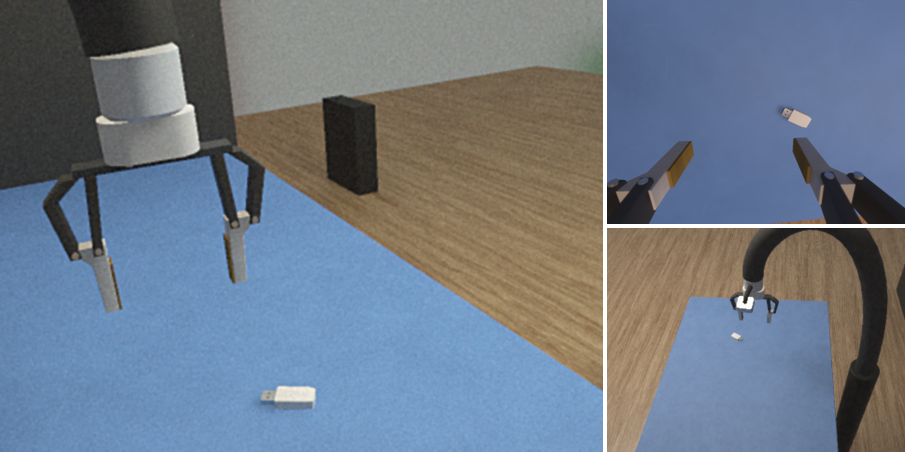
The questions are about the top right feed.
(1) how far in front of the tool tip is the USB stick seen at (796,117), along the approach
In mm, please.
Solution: 102 mm.
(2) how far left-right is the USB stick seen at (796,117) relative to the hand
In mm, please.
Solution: Right by 71 mm.
